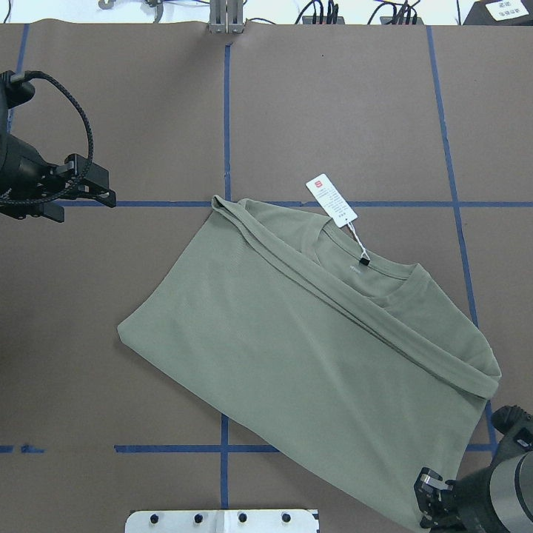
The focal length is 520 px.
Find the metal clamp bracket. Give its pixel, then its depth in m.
(158, 5), 1.190 m
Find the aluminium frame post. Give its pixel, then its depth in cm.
(225, 16), 99.1 cm
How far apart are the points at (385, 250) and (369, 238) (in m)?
0.034
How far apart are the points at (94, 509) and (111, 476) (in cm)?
4.8
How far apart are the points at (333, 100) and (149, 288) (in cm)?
49.6
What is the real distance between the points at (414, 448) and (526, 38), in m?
0.833
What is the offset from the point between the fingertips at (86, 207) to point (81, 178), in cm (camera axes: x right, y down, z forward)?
2.6, -2.0, -11.0
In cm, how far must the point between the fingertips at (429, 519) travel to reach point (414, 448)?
11.6
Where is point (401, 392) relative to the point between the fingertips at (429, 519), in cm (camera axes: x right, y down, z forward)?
0.5, -12.8, 12.9
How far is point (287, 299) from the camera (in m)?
0.829
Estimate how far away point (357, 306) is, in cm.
82.8
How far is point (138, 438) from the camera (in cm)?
76.1
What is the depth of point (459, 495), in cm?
53.8
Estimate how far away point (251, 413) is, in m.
0.758
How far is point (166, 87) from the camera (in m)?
0.984
